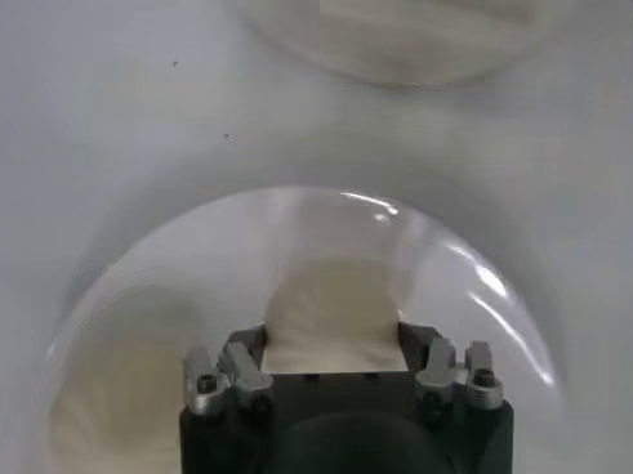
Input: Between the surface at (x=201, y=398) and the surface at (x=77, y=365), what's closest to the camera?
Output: The surface at (x=201, y=398).
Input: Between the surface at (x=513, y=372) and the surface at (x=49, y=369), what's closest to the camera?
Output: The surface at (x=49, y=369).
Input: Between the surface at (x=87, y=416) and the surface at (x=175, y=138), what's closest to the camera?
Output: The surface at (x=87, y=416).
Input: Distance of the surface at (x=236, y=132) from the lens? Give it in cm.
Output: Around 28.6 cm.
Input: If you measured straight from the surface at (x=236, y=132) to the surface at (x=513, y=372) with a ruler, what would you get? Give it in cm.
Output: Around 24.1 cm.
